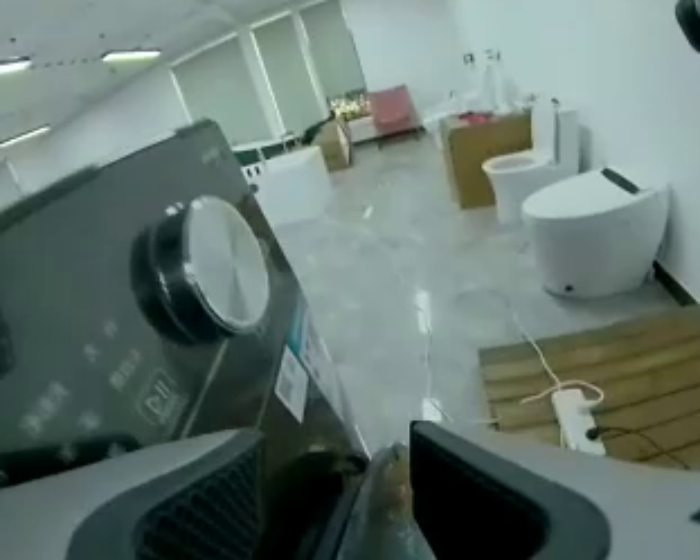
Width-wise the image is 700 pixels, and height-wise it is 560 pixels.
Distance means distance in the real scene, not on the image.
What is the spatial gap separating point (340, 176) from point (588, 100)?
3.003m

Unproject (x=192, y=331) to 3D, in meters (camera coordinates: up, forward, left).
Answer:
(-0.022, 0.134, 0.066)

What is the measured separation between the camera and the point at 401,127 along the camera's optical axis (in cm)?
498.9

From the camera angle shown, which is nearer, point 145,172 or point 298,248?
point 145,172

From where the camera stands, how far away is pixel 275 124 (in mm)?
4890

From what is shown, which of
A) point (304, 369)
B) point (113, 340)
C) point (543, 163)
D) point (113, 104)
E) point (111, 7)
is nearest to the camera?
point (113, 340)

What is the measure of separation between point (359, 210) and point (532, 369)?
2271mm

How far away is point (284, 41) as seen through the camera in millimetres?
4330

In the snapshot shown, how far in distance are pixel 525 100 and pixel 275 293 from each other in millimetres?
3213

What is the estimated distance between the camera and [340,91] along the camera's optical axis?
4.742 metres

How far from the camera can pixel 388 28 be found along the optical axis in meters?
4.110

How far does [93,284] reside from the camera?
93 millimetres

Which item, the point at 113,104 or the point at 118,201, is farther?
the point at 113,104

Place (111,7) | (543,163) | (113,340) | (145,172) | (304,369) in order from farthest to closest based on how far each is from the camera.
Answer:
(111,7) → (543,163) → (304,369) → (145,172) → (113,340)

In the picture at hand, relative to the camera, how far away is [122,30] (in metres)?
3.052

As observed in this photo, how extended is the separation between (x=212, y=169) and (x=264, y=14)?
18.327ft

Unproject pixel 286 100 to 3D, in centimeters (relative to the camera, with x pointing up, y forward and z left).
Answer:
(278.4, 478.2, 94.5)

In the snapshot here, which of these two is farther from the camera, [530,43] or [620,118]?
[530,43]

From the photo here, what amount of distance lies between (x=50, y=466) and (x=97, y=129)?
20.812ft

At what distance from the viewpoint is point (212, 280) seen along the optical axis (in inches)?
5.42

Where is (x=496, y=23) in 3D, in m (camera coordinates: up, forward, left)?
(2.374, 2.596, -1.410)

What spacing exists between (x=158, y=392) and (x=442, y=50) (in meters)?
5.442

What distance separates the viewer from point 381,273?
211.9cm
